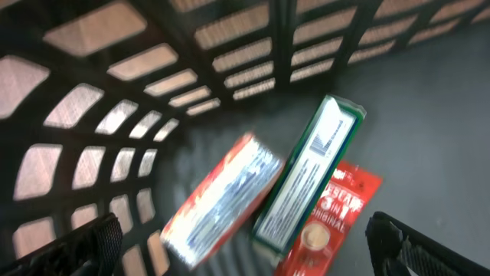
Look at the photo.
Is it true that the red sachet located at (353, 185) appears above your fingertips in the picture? Yep.
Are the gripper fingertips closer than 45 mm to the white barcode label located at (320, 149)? Nope.
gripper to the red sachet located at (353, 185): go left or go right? With respect to the fingers, the red sachet located at (353, 185) is located on the right.
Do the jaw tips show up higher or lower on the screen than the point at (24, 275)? In the picture, the jaw tips appear higher than the point at (24, 275).
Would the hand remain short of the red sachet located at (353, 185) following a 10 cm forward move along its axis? Nope.
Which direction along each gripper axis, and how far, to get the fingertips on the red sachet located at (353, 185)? The hand-frame displacement from the fingertips to the red sachet located at (353, 185) is 70 mm to the right, 25 mm down and 59 mm forward.
